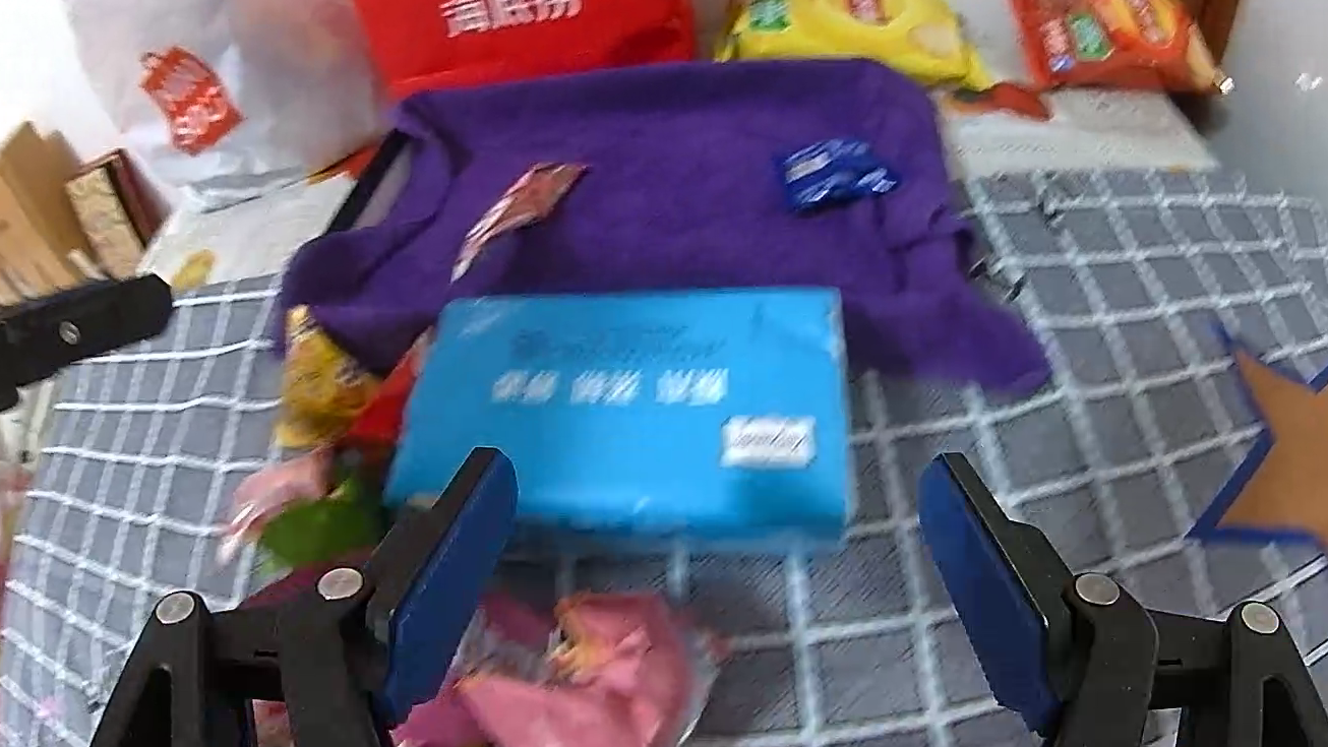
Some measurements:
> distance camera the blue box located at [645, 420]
Approximately 19.1 centimeters.
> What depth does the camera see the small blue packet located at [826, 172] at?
Somewhere near 32.0 centimeters.
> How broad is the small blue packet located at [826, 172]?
Roughly 5.2 centimeters.
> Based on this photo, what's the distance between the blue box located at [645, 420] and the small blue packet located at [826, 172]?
18.2 centimeters or so.
